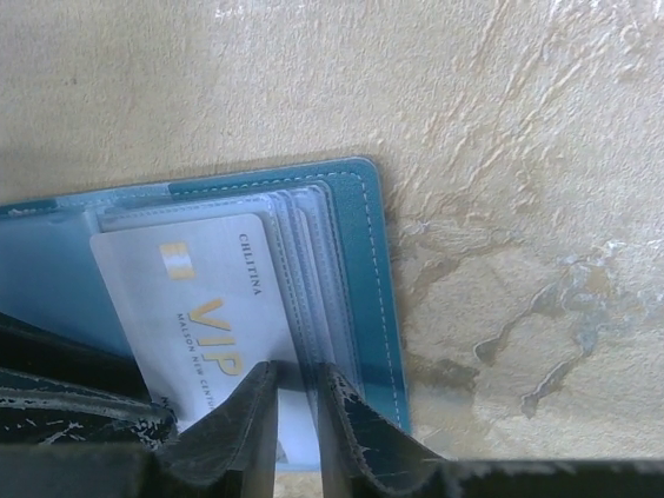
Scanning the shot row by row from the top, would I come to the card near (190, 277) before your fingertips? Yes
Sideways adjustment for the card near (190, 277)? Left by 3cm
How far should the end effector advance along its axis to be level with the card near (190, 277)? About 2cm
